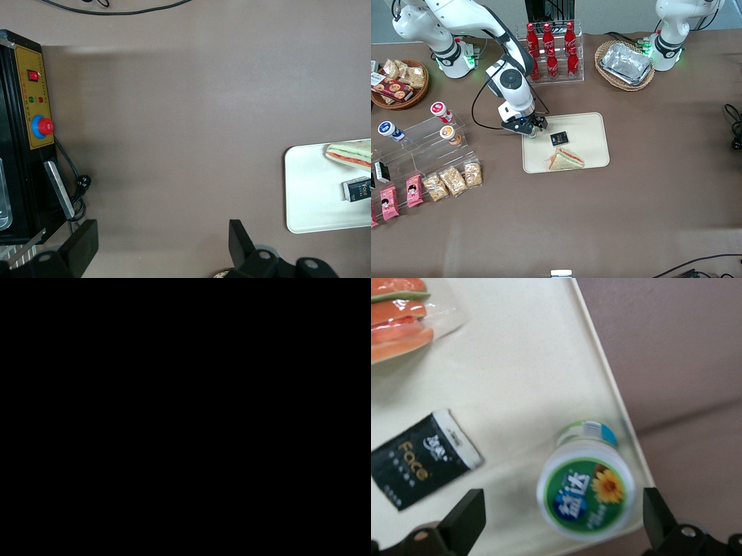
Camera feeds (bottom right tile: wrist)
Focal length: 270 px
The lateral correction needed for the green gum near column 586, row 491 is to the right.
